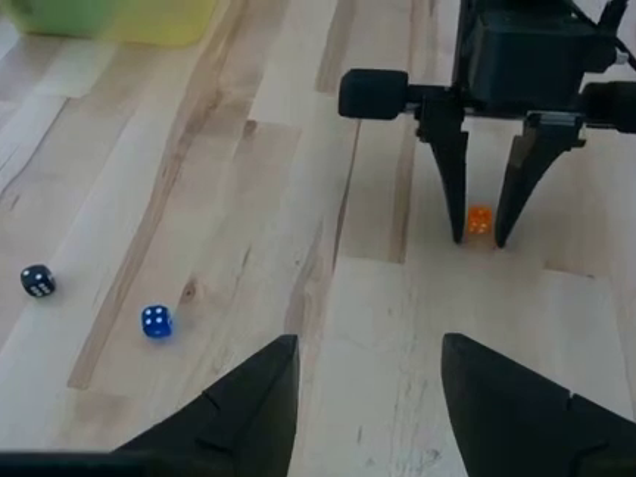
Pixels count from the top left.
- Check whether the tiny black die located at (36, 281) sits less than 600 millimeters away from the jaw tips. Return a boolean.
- True
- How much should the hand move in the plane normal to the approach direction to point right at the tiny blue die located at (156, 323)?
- Left 107 millimeters and down 63 millimeters
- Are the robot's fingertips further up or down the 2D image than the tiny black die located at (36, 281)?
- Down
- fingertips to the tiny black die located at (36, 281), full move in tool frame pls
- Left 181 millimeters, down 45 millimeters and forward 157 millimeters
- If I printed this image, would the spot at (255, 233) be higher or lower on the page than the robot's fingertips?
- Higher
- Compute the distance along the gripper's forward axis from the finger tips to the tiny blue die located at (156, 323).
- 140 millimeters
